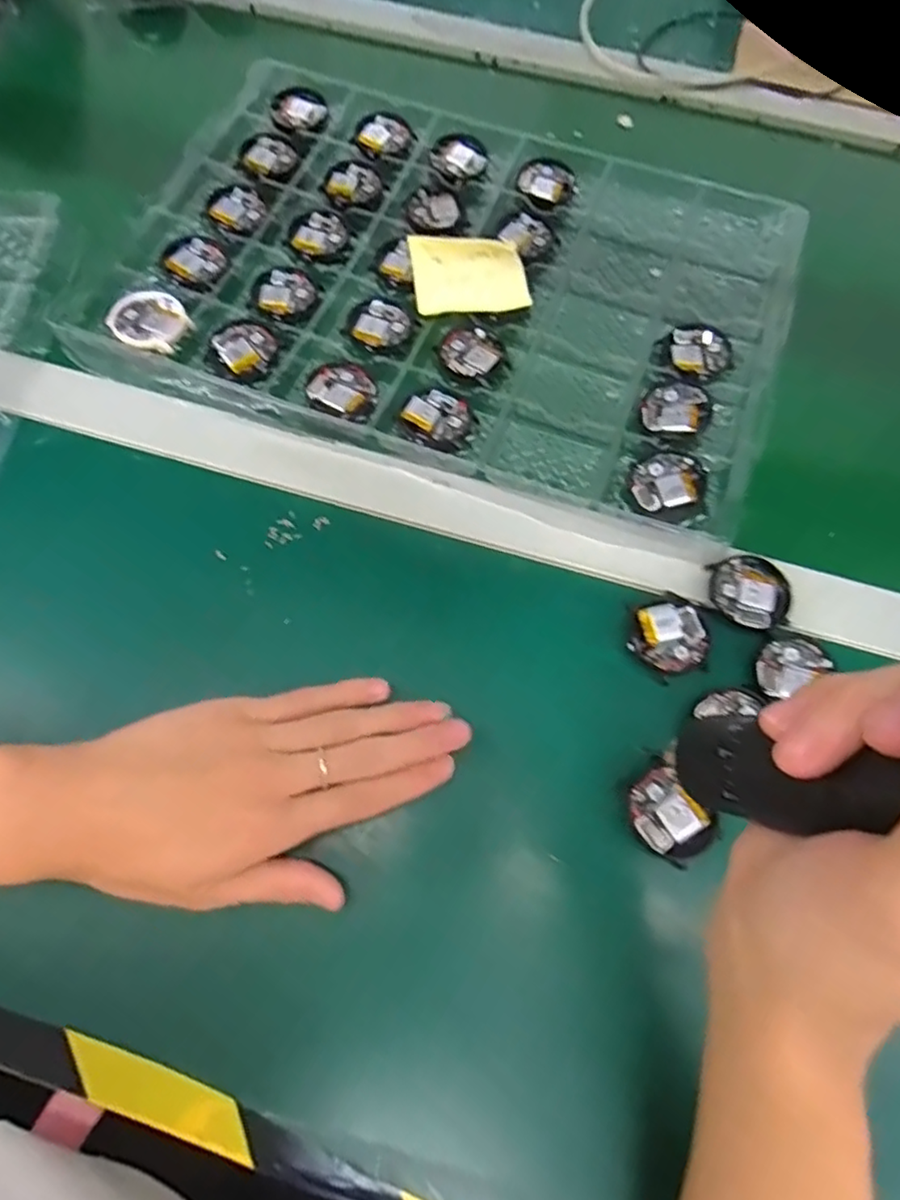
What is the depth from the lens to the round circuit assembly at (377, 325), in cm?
41.3
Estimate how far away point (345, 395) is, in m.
0.385
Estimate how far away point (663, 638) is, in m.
0.335
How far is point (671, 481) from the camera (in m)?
0.363
